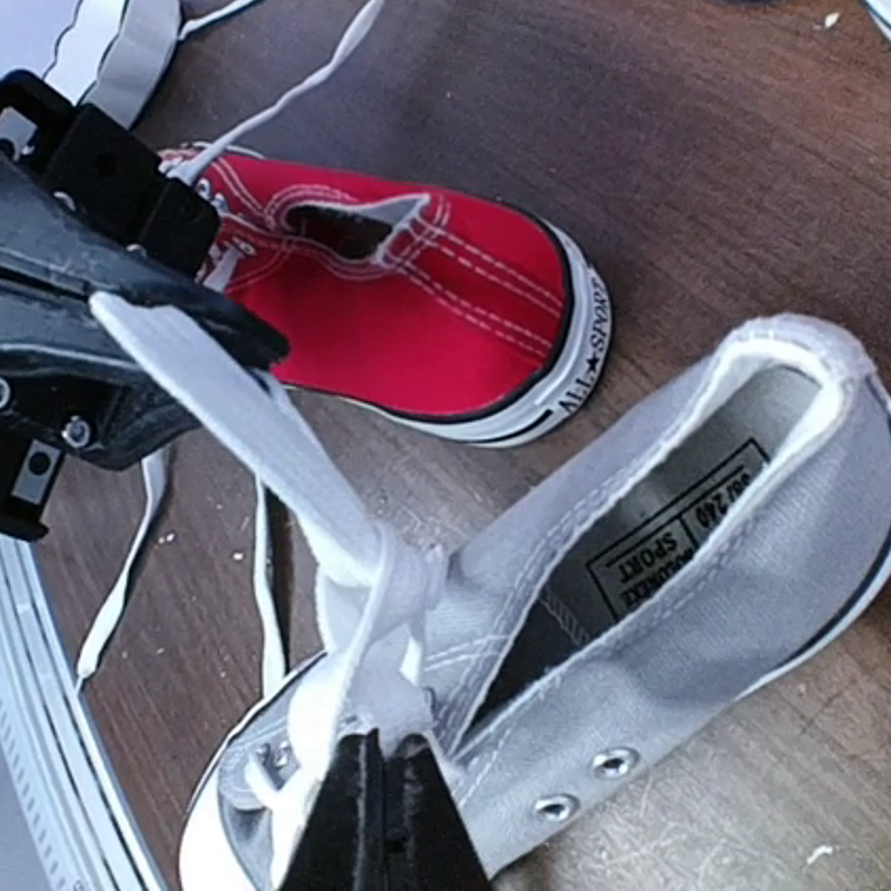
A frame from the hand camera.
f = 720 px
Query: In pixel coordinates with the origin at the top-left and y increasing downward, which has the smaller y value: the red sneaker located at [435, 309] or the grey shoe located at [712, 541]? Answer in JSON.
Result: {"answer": "the red sneaker"}
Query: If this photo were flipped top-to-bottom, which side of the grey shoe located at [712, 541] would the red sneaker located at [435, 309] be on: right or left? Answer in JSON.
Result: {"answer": "left"}
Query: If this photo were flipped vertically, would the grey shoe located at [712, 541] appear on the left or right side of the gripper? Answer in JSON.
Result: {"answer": "right"}
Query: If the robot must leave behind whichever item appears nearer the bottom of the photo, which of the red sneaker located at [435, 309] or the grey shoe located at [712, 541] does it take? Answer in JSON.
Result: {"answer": "the red sneaker"}
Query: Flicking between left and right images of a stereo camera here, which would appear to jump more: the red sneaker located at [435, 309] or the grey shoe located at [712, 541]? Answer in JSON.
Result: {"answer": "the grey shoe"}
